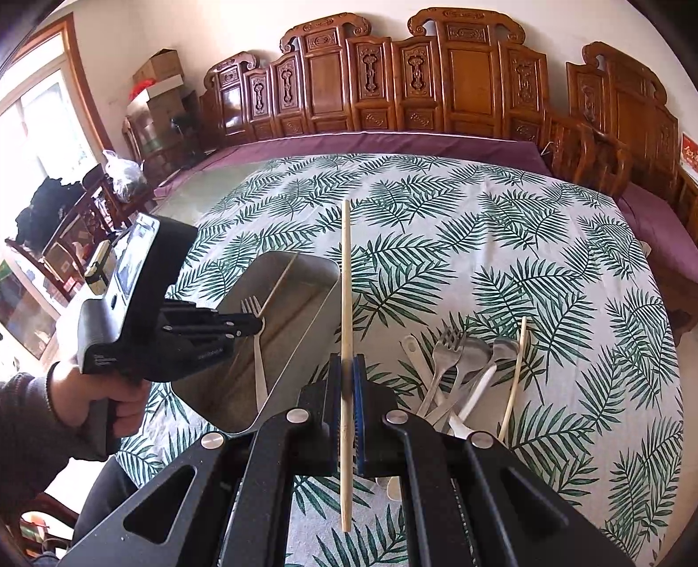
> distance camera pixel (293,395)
23.6cm
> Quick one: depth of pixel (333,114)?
120.6cm
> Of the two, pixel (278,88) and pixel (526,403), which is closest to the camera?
pixel (526,403)
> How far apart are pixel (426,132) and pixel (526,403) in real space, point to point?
117.0cm
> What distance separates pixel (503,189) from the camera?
45.0cm
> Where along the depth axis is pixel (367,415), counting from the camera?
8.1cm
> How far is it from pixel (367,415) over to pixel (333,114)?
145.1cm
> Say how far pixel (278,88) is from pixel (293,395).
160.5cm
